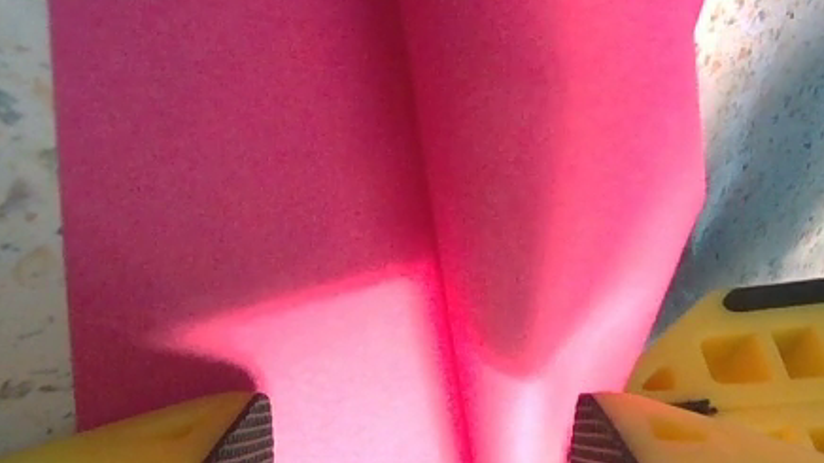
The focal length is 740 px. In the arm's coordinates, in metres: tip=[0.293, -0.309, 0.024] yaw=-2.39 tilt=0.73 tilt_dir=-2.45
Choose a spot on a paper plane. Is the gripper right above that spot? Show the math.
Paper plane: pixel (373, 82)
Spot straight below the gripper: (361, 373)
Offset right in the picture ≈ 0.004 m
Offset up in the picture ≈ 0.043 m
Picture right, in the arm's axes = (cos(yaw), sin(yaw)) = (cos(-2.39), sin(-2.39)) = (-0.731, -0.683)
Picture up, in the arm's axes = (-sin(yaw), cos(yaw)) = (0.683, -0.731)
Move = offset right × picture right + offset up × picture up = 0.004 × (-0.731, -0.683) + 0.043 × (0.683, -0.731) = (0.026, -0.034) m
Goal = tip + move = (0.293, -0.309) + (0.026, -0.034) = (0.319, -0.343) m
Length of the move = √(0.026² + (-0.034)²) = 0.043 m
Lined up (within 0.02 m)? 0.043 ≥ 0.02, so no
